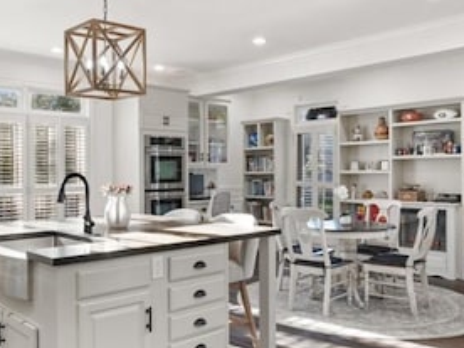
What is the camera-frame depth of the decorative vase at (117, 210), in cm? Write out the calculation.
Opposite edges: (117, 191), (117, 229)
Real span across the line of sight ≈ 25.8 cm
Apparent span = 229 - 191 = 38 px
Focal length ≈ 520 px
Distance = focal length · real span / apparent span = 520 · 25.8 / 38 = 353.1 cm
